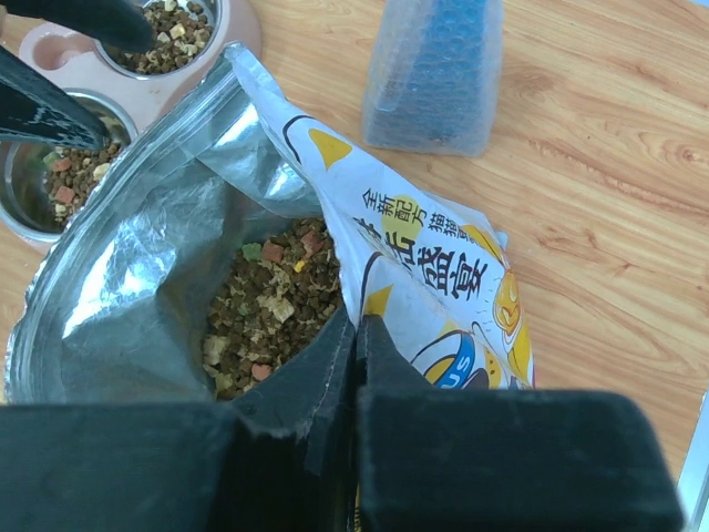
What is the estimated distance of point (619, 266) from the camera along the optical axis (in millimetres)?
418

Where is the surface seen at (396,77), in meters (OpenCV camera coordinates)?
(0.030, -0.133, 0.333)

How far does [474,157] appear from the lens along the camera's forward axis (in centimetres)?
44.0

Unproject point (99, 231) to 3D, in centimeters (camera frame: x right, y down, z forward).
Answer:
(-10.9, -1.5, 20.8)

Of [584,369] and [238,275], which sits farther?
[584,369]

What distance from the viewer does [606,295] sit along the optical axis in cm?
41.5

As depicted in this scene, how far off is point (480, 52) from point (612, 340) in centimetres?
27.6

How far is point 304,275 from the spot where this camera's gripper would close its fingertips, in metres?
0.152

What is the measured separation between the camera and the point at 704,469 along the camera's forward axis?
1.334ft

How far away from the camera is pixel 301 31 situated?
0.469 metres

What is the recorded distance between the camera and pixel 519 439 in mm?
31

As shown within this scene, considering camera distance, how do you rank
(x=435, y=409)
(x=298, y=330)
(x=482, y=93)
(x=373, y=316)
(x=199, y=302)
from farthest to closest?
(x=482, y=93) > (x=298, y=330) > (x=199, y=302) > (x=373, y=316) > (x=435, y=409)

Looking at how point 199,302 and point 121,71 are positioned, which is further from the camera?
point 121,71

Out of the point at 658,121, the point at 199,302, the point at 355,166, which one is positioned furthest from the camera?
the point at 658,121

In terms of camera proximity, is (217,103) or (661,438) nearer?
(217,103)

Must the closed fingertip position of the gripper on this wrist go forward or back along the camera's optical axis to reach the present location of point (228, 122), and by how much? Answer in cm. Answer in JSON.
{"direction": "forward", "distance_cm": 5.2}

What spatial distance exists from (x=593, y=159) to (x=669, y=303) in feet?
0.484

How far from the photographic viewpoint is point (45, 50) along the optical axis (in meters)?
0.430

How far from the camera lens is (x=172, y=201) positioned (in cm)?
22.2

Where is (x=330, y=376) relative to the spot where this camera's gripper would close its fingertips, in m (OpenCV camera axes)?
(-0.006, 0.004, -0.056)

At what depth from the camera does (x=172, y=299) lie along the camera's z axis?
24.6cm

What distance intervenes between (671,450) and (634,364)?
3.08 inches

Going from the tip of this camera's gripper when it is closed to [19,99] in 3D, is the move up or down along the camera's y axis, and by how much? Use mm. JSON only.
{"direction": "up", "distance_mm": 70}

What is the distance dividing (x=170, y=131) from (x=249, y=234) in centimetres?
9.0

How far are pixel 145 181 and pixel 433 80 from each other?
8.07 inches

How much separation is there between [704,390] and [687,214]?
15.8 centimetres

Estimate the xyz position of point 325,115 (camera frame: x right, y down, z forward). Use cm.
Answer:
(-2.8, -14.3, 45.5)
